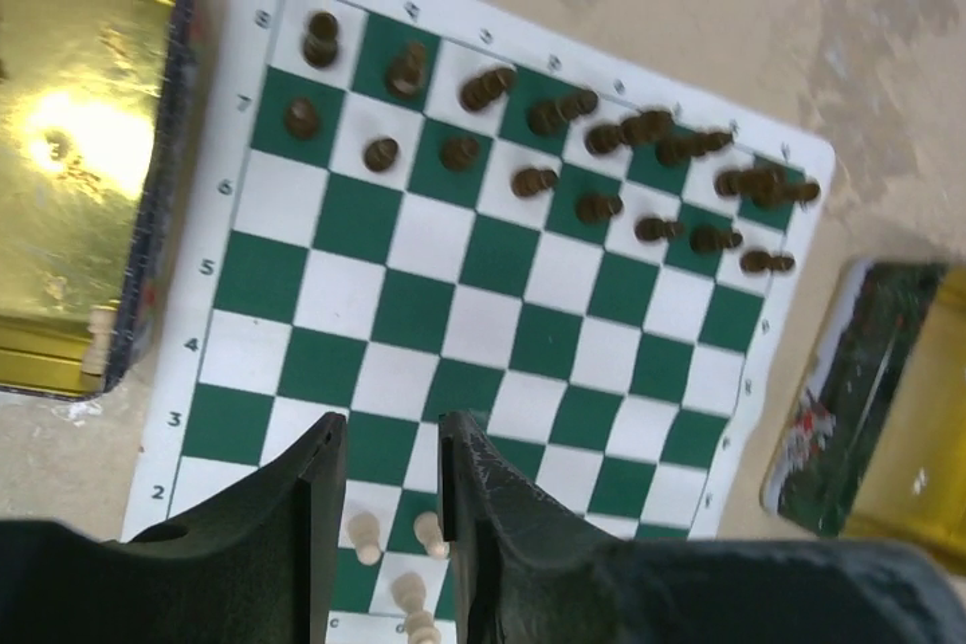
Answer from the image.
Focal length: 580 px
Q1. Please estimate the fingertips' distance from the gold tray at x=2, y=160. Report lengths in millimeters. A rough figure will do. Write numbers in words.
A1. Two hundred eleven millimetres.

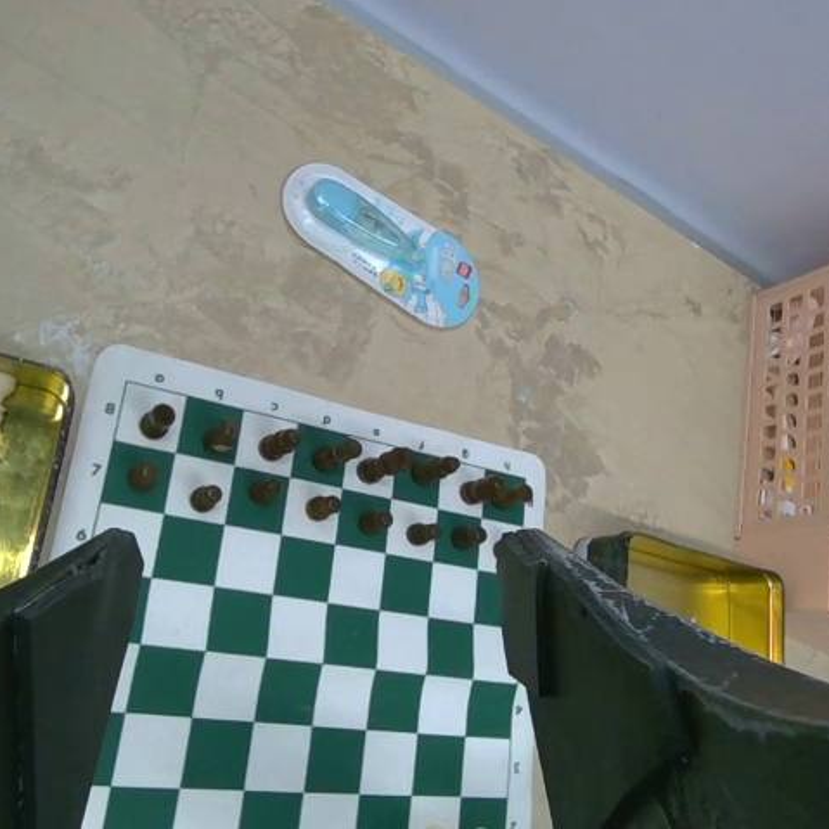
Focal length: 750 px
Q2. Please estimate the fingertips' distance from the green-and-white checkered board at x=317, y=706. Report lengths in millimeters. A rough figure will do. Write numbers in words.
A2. Three hundred thirty-eight millimetres.

